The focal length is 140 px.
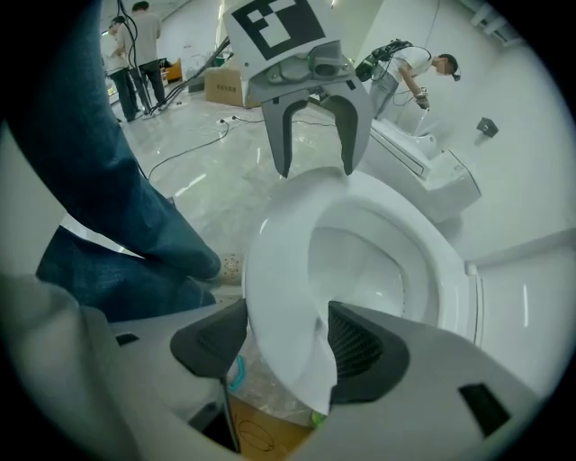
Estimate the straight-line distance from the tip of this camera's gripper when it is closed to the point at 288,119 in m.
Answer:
0.17

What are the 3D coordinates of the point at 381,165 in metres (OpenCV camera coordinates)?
(0.478, -0.347, 0.580)

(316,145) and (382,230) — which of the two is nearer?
(382,230)

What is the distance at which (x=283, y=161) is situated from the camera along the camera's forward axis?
0.15 metres

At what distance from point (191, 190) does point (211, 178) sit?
126mm

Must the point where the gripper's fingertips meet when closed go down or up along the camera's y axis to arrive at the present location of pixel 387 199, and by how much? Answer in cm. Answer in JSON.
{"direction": "up", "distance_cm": 9.6}

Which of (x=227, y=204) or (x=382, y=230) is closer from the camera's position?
(x=382, y=230)

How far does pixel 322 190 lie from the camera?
0.446ft

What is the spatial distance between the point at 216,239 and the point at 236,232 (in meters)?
0.09

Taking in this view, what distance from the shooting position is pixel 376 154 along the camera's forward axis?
0.56m

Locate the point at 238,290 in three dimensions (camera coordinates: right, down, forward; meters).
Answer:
(-0.189, 0.217, 0.464)

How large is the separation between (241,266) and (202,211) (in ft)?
1.08

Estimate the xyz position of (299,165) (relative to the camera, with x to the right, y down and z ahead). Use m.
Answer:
(0.069, -0.449, 0.852)

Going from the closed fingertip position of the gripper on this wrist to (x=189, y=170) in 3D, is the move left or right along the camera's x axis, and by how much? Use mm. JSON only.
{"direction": "left", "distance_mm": 567}

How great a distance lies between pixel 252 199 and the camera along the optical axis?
0.65 meters

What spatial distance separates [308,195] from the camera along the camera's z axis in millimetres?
131

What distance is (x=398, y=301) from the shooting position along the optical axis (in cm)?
27.8

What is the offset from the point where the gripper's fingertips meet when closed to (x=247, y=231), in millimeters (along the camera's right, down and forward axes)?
(-170, -54, 463)

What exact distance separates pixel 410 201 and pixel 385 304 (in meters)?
0.62

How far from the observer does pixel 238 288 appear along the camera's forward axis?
0.47 m

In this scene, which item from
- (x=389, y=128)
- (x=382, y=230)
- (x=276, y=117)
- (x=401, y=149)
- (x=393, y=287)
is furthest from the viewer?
(x=389, y=128)

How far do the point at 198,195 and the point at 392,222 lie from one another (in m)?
0.75

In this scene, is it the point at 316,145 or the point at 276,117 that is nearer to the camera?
the point at 276,117

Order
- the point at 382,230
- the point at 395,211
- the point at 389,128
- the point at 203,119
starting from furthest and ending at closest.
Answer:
the point at 203,119 → the point at 389,128 → the point at 382,230 → the point at 395,211

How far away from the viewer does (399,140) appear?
0.48m

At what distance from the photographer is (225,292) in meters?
0.45

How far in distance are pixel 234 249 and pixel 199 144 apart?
83.1 centimetres
